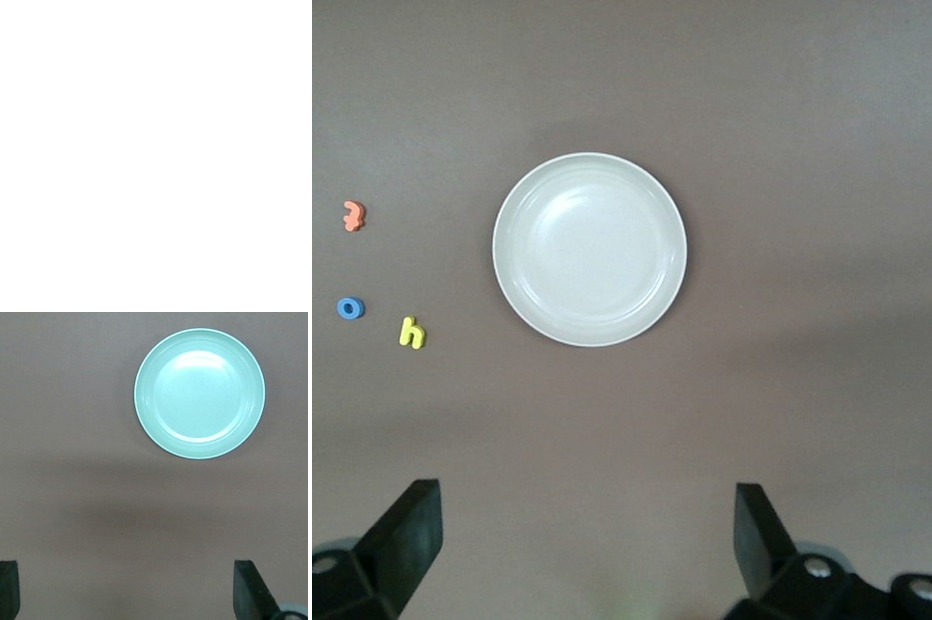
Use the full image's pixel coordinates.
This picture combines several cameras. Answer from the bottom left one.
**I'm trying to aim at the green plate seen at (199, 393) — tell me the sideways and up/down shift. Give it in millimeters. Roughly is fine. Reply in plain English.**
Slide 86 mm right and 85 mm up.

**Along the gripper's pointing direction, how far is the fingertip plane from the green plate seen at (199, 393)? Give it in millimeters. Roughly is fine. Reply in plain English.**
Roughly 415 mm.

